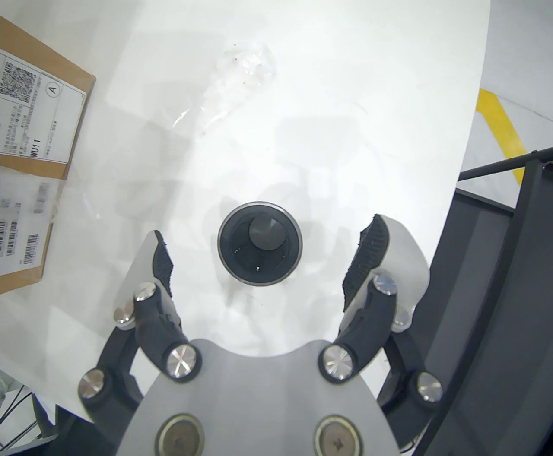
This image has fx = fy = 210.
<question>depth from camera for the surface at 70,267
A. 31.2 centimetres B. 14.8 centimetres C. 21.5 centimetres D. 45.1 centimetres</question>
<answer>C. 21.5 centimetres</answer>
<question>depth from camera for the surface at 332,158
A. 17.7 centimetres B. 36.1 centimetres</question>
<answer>A. 17.7 centimetres</answer>
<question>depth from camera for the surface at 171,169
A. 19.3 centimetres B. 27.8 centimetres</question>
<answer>A. 19.3 centimetres</answer>
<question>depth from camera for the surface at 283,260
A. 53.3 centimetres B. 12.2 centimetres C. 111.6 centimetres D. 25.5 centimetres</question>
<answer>B. 12.2 centimetres</answer>
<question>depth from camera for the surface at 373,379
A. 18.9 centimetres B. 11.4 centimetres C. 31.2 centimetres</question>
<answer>A. 18.9 centimetres</answer>
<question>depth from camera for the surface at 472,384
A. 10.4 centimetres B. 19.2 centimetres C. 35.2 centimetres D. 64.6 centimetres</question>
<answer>C. 35.2 centimetres</answer>
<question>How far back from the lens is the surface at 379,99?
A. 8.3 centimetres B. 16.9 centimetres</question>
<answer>B. 16.9 centimetres</answer>
